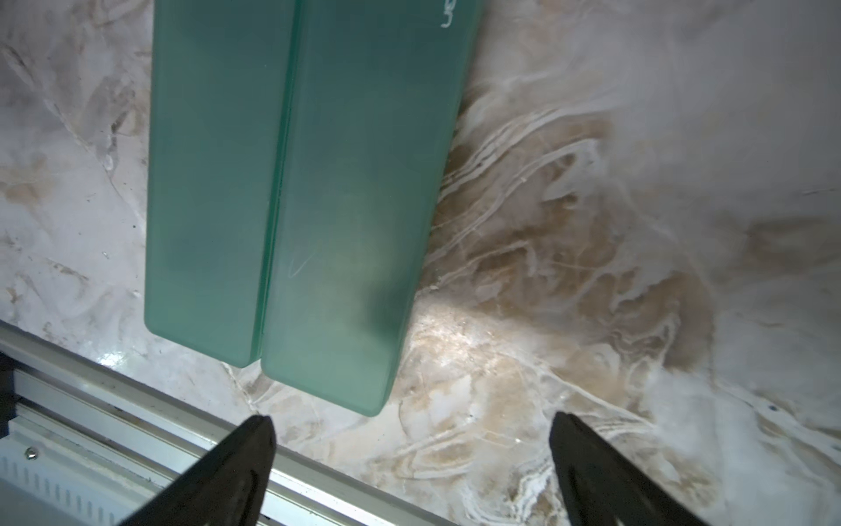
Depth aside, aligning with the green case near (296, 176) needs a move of 54 mm left and 61 mm up.
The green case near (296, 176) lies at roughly 131 mm from the camera.
